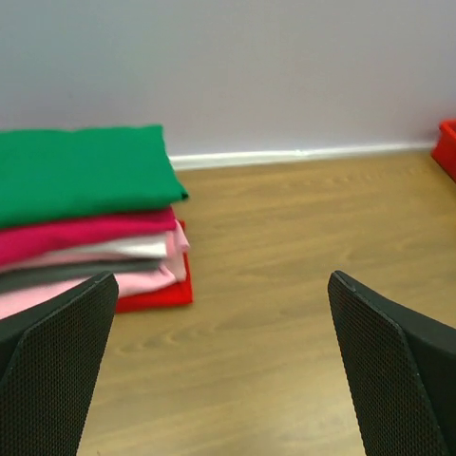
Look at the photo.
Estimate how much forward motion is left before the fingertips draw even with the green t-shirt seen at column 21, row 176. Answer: 0.228 meters.
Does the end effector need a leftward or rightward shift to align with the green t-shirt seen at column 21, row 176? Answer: Left.
